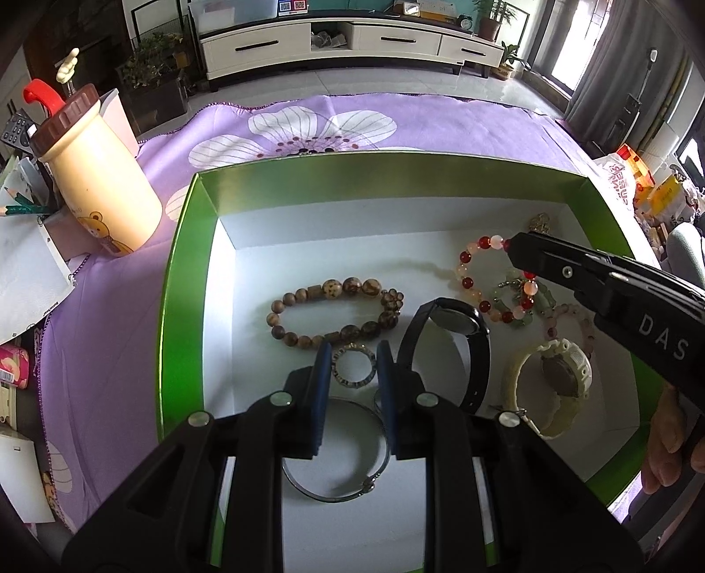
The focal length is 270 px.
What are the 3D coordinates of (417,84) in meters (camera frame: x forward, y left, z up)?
(1.271, -0.385, 1.156)

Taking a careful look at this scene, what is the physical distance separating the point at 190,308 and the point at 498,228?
0.715 feet

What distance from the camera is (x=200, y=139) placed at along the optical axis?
0.789 feet

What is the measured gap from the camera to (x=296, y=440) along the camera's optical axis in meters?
0.067

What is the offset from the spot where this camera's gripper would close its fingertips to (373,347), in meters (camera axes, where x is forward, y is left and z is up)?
(0.020, -0.012, -0.004)

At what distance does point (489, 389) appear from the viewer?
14.1cm

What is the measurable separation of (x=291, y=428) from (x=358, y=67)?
185.9 centimetres

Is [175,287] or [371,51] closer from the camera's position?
[175,287]

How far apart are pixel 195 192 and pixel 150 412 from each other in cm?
13.6

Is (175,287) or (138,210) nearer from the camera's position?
(175,287)

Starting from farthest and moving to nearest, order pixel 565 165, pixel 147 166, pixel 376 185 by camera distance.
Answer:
pixel 565 165 > pixel 147 166 > pixel 376 185

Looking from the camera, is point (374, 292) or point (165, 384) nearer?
point (165, 384)

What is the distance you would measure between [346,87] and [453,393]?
1500 millimetres

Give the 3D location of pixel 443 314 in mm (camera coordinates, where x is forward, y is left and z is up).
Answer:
(140, -49, -19)

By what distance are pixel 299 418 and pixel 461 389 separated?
0.355ft

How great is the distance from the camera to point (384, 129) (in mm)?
254

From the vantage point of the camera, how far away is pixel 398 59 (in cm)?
130.1

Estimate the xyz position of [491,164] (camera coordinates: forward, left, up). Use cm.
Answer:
(13.4, -8.2, 6.8)

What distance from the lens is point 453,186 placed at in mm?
150

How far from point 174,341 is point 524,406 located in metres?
0.193

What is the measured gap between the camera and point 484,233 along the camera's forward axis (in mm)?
193

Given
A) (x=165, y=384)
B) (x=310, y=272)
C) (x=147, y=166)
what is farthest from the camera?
(x=147, y=166)

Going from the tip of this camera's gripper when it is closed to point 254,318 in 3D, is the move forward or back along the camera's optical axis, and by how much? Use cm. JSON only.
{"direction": "forward", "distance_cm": 2.4}

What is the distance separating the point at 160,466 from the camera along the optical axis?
4.4 cm

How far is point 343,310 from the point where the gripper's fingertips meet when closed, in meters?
0.034

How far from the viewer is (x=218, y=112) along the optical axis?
0.814 ft

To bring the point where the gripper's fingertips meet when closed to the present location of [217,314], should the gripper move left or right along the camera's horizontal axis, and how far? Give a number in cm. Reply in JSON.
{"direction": "left", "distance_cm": 7.3}
